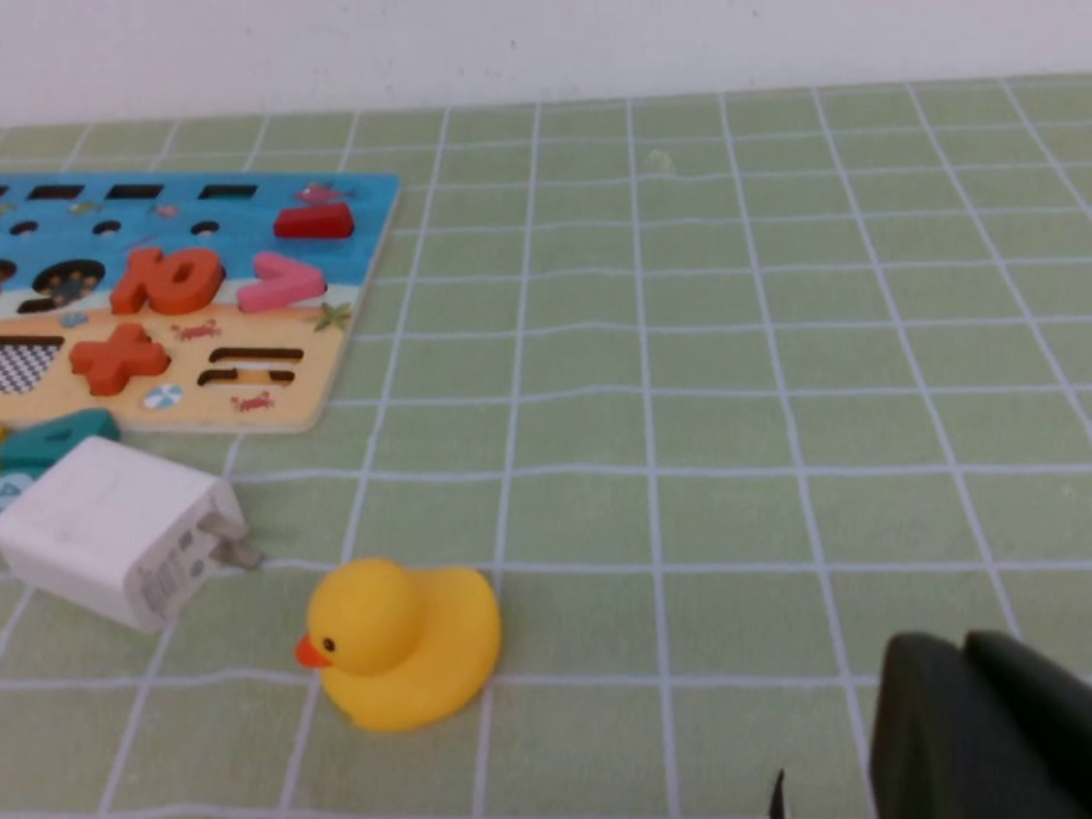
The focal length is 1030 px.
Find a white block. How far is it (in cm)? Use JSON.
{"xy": [104, 536], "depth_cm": 30.9}
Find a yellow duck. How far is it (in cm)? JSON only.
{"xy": [403, 640], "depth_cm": 27.4}
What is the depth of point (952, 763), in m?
0.084
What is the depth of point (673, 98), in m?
0.546
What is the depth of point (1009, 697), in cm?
9.6
